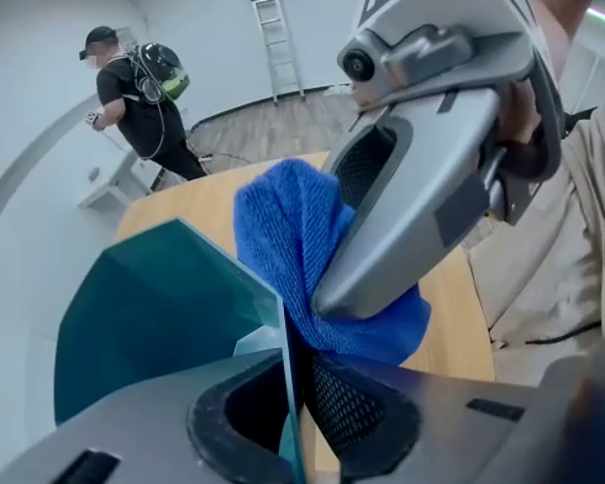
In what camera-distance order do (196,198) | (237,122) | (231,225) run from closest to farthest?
1. (231,225)
2. (196,198)
3. (237,122)

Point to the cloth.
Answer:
(289, 237)

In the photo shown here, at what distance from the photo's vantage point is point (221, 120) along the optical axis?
3159mm

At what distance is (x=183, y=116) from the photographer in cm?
287.8

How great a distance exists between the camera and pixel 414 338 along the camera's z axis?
0.105m

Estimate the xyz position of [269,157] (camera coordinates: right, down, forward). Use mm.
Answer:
(-376, -994, 2083)

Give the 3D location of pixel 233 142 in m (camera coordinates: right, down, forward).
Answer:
(-0.983, -1.463, 2.481)

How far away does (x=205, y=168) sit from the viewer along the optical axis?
224.2 centimetres

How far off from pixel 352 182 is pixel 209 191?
0.620m

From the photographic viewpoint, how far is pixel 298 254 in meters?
0.095

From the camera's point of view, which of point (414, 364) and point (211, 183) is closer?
point (414, 364)

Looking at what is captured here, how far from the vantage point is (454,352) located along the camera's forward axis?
0.870 feet

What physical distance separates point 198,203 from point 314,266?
63.2cm

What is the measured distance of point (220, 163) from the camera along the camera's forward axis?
7.293 feet

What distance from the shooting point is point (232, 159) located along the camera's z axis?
2.208 metres

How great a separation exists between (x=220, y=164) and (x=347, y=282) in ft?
8.484

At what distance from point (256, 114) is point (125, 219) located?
317.4cm
